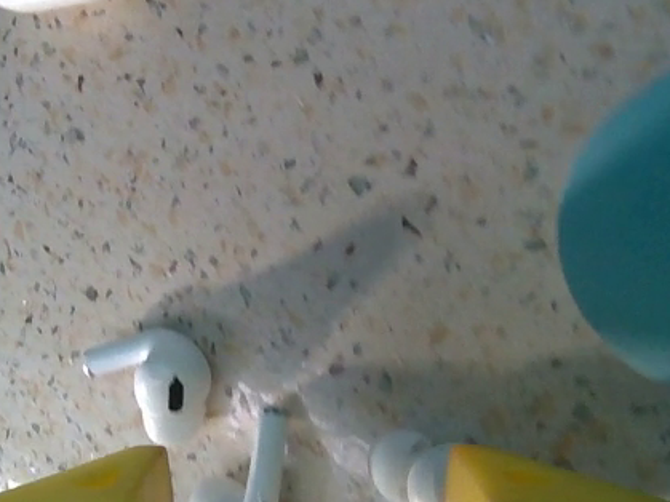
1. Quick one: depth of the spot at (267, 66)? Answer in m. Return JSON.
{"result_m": 0.119}
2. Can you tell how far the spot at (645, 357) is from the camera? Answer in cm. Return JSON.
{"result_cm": 7.5}
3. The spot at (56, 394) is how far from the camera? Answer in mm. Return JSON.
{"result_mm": 150}
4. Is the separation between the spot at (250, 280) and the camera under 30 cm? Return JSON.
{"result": true}
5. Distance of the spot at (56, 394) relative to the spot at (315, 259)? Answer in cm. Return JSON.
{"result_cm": 8.0}
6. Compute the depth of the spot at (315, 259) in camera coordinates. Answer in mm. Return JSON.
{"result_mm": 119}
